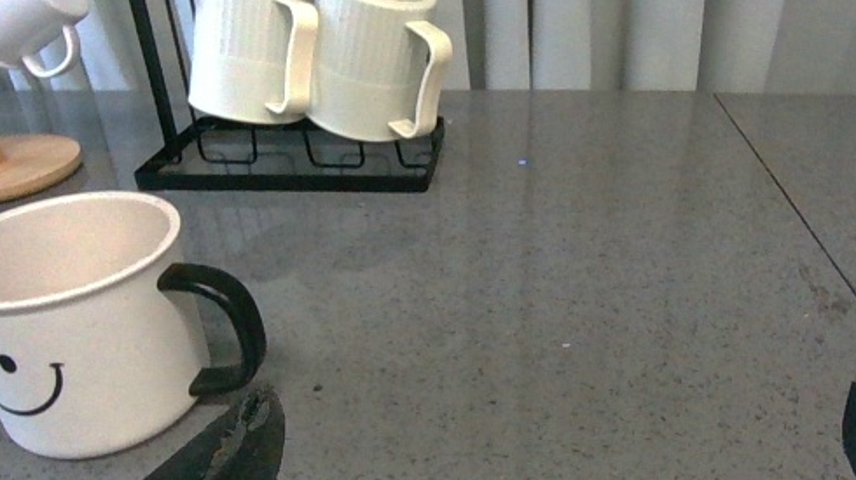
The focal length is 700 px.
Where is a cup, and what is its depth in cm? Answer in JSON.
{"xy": [63, 294], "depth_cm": 25.0}
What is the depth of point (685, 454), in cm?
29.3
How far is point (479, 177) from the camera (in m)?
0.547
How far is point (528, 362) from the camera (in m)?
0.349
